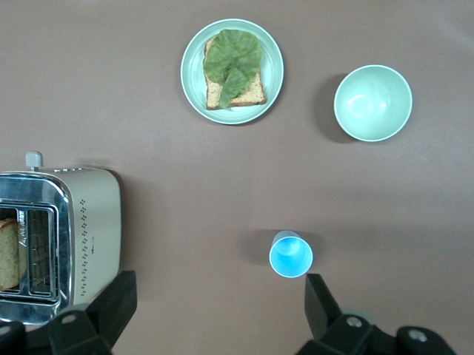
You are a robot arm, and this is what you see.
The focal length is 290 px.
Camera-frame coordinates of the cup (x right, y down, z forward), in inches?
(4.2, 6.2, 23.2)

